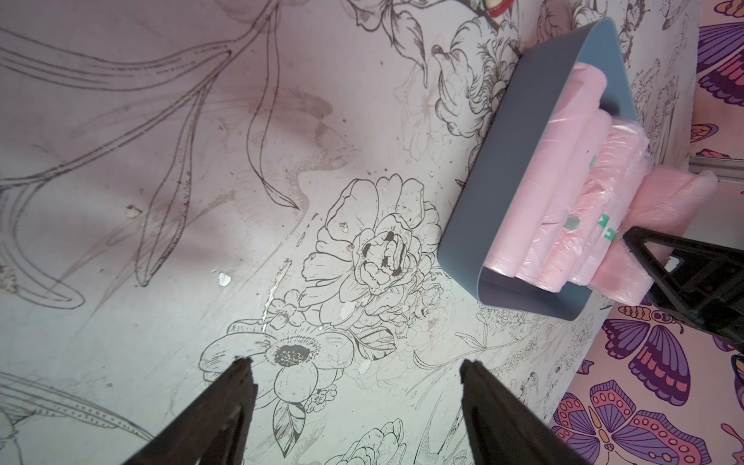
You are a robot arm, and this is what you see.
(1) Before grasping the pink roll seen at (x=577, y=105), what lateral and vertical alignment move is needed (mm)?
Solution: 133 right, 79 up
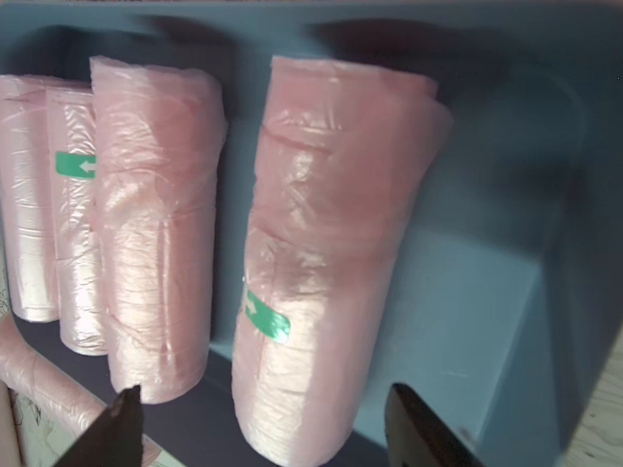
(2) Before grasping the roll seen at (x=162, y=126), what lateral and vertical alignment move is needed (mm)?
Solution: 39 left, 55 up
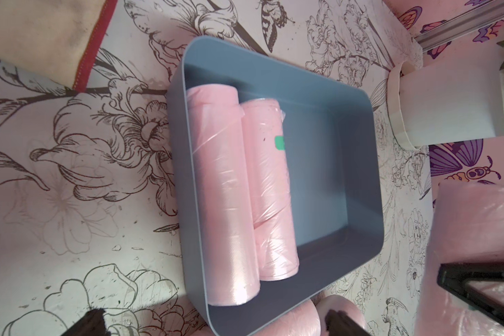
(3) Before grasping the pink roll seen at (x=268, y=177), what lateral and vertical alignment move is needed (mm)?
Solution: 35 right, 24 up
